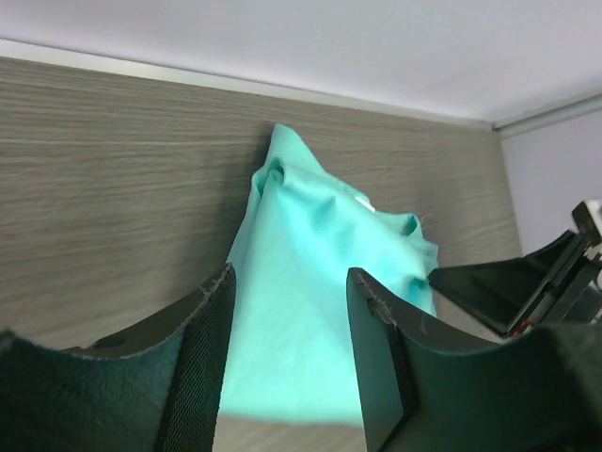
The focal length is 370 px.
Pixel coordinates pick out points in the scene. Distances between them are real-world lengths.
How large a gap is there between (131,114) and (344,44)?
0.152 metres

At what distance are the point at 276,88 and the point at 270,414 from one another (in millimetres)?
234

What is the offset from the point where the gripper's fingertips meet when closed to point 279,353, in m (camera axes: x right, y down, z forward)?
(-0.008, 0.049, 0.047)

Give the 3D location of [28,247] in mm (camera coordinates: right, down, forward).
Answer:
(-131, 9, 175)

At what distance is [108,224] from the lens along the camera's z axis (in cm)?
20.0

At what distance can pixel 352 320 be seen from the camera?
0.134 m

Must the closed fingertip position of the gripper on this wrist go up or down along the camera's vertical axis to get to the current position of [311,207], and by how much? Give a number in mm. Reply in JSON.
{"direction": "up", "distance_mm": 31}

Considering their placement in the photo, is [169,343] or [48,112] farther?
[48,112]

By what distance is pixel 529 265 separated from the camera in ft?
1.007

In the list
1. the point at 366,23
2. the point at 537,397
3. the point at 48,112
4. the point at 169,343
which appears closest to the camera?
the point at 537,397

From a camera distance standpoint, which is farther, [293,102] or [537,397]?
[293,102]

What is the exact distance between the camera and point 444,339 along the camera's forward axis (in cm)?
7.5

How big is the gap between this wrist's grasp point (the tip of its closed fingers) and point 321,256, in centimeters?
9.4

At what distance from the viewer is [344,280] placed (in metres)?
0.251

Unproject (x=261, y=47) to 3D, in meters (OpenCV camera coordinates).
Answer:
(-0.027, -0.120, 0.245)

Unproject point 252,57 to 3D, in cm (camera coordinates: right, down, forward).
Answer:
(-3.4, -11.8, 25.6)

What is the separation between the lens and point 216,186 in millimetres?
247

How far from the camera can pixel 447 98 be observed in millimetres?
428

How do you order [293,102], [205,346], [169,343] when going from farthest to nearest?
1. [293,102]
2. [205,346]
3. [169,343]

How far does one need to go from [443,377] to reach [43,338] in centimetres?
18.9

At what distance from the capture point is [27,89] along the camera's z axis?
0.608 feet

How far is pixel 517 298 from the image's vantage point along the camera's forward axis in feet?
0.993

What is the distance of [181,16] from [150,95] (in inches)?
2.03

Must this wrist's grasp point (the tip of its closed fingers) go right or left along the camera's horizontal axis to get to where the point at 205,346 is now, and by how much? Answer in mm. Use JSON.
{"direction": "left", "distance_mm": 22}

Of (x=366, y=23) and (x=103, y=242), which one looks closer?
(x=103, y=242)

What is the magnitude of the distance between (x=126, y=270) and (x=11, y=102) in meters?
0.100

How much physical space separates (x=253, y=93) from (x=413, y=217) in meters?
0.197
